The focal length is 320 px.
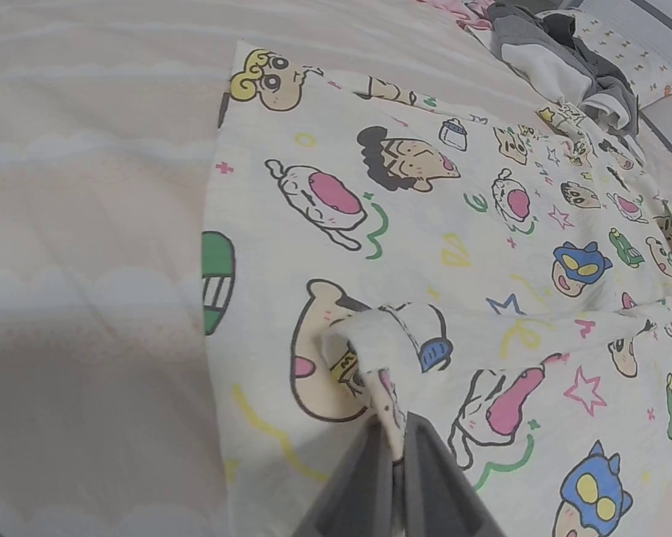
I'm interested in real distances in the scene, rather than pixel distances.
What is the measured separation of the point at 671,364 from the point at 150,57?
405 millimetres

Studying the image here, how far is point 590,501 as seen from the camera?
84 mm

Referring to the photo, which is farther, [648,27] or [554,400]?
[648,27]

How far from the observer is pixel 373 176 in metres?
0.163

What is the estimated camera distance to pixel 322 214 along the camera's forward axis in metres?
0.141

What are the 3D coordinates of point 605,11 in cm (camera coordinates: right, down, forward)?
(123.4, -125.5, 88.4)

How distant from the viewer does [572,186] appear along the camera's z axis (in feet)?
0.797

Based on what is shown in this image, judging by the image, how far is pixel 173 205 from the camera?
12.6cm

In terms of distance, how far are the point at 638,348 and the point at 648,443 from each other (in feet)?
0.187

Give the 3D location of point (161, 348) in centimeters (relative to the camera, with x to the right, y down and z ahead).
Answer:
(-5.7, 2.6, 9.8)

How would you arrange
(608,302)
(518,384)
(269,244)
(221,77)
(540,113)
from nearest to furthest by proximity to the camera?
(518,384) < (269,244) < (608,302) < (221,77) < (540,113)

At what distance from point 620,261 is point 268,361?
0.928 feet

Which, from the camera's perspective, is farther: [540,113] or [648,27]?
[648,27]

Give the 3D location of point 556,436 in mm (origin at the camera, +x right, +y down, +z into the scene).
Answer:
(81, 66, 94)

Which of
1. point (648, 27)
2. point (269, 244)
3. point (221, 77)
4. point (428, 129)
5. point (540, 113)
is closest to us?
point (269, 244)

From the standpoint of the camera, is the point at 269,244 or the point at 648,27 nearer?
the point at 269,244

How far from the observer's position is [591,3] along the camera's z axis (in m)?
0.934

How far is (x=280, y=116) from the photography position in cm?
16.7

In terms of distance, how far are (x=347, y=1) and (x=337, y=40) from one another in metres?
0.160

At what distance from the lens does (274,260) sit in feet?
0.398

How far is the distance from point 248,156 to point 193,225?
0.045 m

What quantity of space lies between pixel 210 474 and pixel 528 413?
108 mm

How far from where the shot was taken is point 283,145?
15.8 cm
